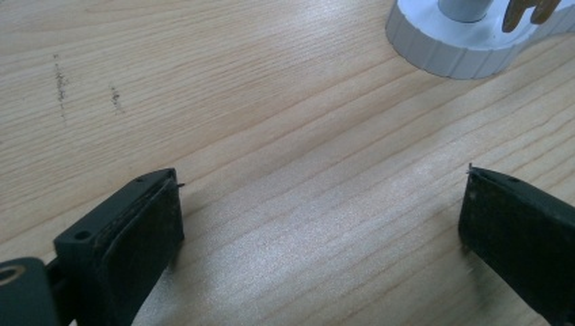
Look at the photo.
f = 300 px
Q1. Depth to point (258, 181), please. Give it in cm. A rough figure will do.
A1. It's about 10cm away.

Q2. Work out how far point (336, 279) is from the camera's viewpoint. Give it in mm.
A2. The depth is 89mm.

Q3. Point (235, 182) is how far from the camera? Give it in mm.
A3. 104mm or so.

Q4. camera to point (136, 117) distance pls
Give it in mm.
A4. 117mm or so.

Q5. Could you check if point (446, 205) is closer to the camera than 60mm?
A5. No

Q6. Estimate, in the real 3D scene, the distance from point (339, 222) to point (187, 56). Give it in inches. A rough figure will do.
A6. About 4in.

